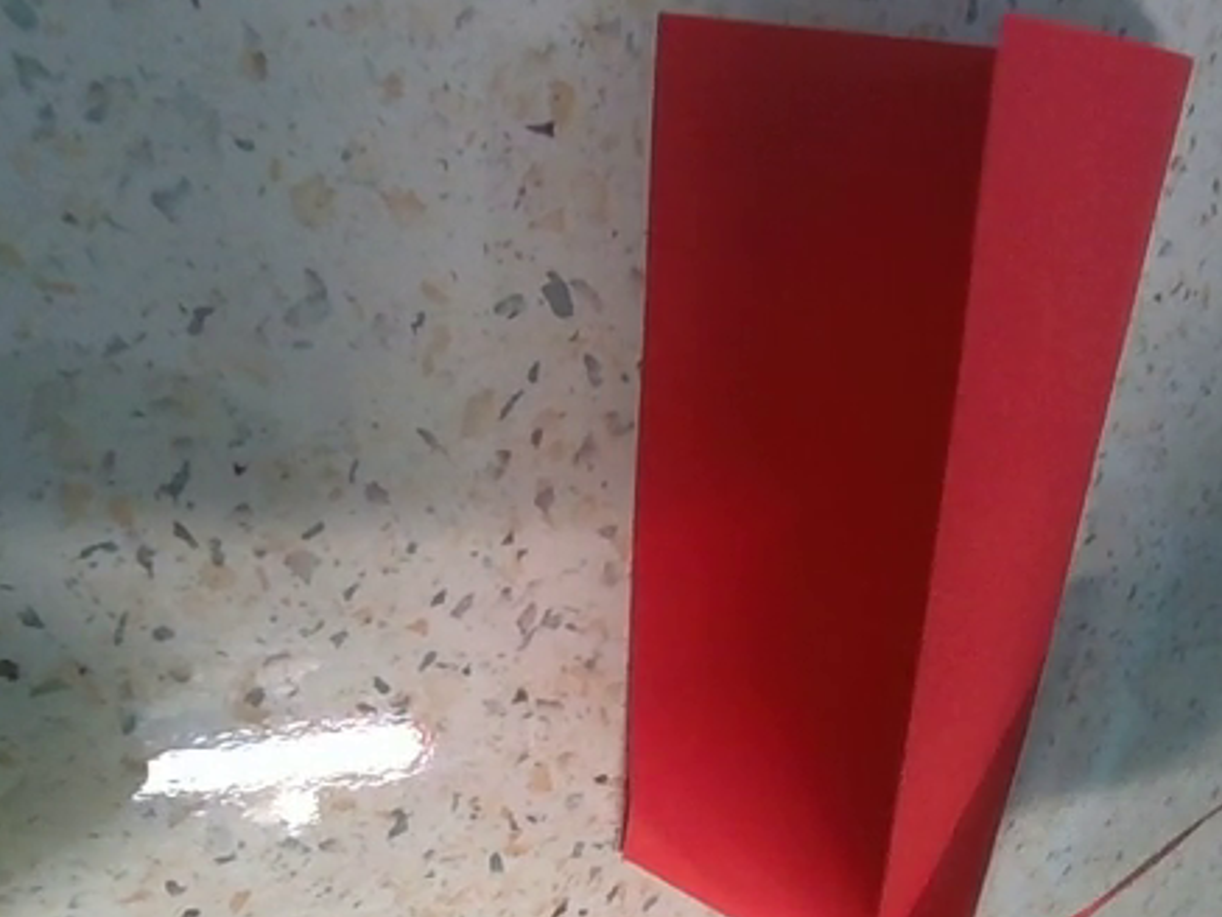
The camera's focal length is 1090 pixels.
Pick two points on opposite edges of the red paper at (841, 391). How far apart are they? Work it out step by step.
Actual size ≈ 9.9 cm
Opposite edges: (716, 904), (926, 43)
Apparent size = √((926 - 716)² + (904 - 43)²) = 886 px
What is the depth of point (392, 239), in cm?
10.0
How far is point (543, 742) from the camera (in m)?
0.134
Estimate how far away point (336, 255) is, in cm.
9.8
